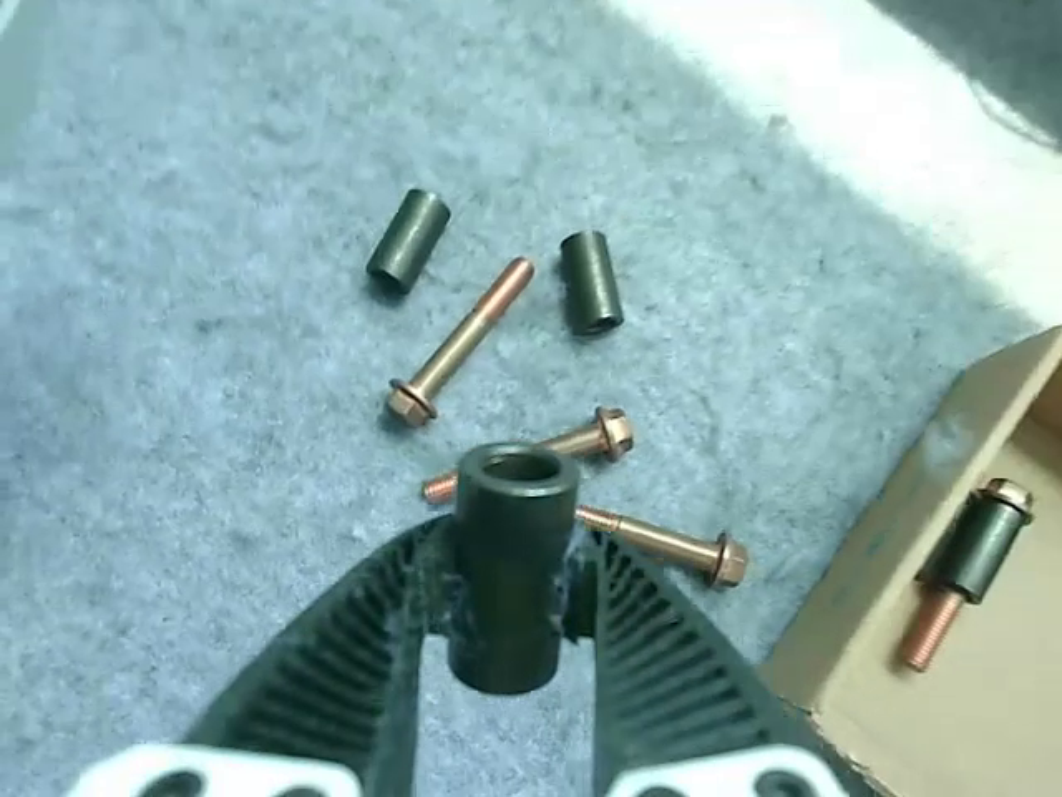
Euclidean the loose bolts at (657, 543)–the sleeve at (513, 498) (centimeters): 16
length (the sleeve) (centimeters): 4
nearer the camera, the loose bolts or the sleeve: sleeve
